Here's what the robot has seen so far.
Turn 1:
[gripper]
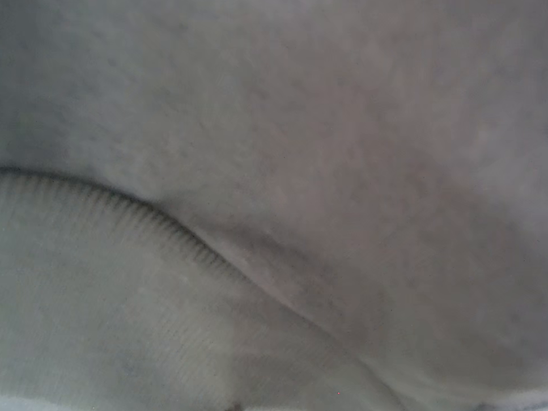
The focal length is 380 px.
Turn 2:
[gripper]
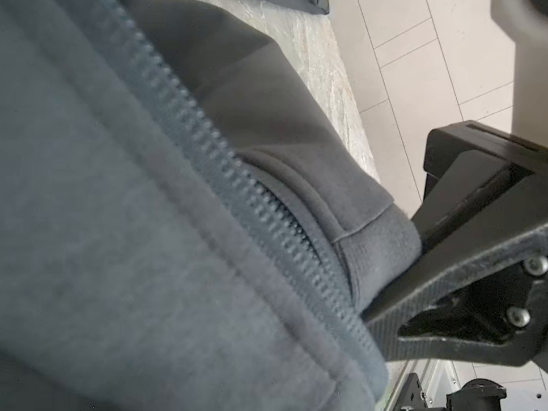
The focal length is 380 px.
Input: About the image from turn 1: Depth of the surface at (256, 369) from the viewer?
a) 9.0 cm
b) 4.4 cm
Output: a) 9.0 cm
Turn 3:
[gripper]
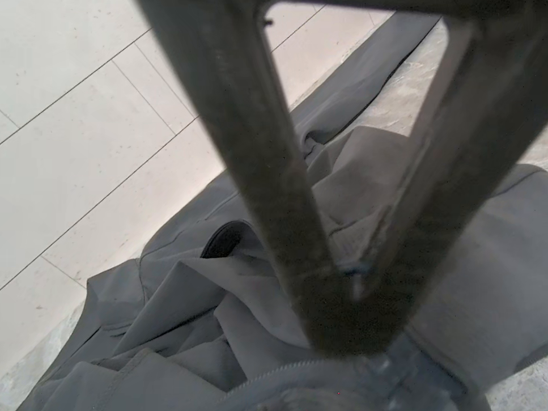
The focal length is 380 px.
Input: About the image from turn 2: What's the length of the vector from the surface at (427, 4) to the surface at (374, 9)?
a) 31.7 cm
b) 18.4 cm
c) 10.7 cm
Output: c) 10.7 cm
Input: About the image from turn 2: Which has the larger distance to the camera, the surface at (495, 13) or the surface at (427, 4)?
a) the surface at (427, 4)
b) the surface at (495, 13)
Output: a) the surface at (427, 4)
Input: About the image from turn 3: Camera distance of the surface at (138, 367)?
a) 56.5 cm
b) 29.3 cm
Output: b) 29.3 cm
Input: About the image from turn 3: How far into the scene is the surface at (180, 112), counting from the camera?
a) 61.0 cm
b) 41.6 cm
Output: a) 61.0 cm
